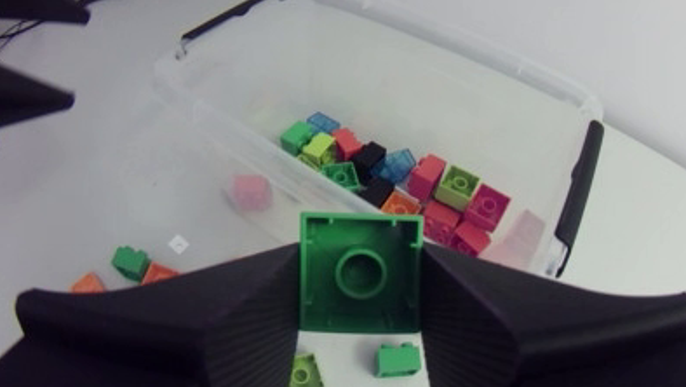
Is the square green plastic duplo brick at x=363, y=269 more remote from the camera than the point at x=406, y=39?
No.
